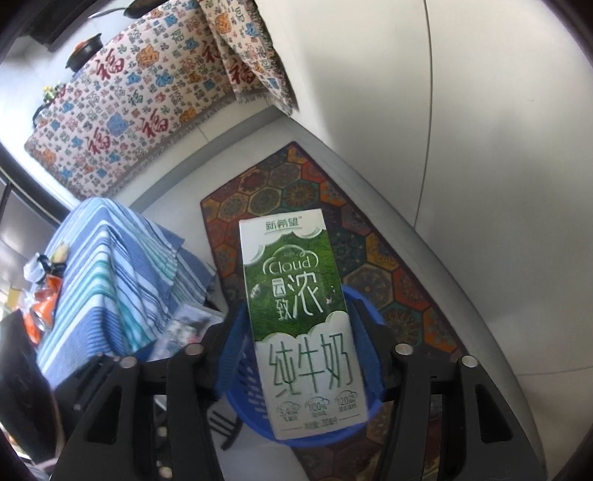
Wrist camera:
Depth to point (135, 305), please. approximately 256 millimetres
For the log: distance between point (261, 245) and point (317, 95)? approximately 540 millimetres
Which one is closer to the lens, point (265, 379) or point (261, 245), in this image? point (265, 379)
